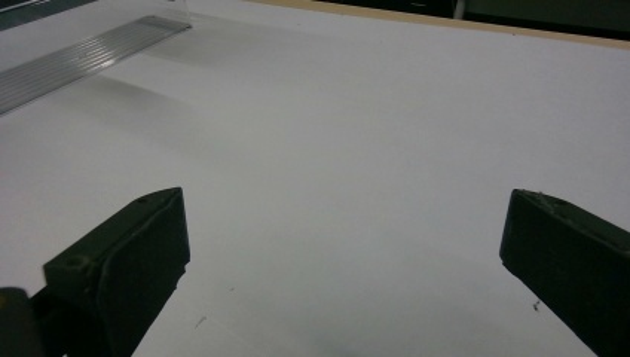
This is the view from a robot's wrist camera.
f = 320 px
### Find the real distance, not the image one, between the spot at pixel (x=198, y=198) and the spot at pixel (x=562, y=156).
About 23.0 centimeters.

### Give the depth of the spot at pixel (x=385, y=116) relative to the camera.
About 24.6 centimeters.

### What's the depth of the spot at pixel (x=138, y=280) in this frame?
About 6.6 centimeters.

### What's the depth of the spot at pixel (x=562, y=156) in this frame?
About 20.3 centimeters.

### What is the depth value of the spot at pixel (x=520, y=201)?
About 8.5 centimeters.

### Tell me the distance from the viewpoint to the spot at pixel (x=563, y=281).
About 7.4 centimeters.

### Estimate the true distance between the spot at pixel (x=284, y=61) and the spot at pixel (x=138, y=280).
About 29.3 centimeters.

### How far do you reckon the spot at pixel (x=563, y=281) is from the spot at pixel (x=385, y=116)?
About 18.6 centimeters.

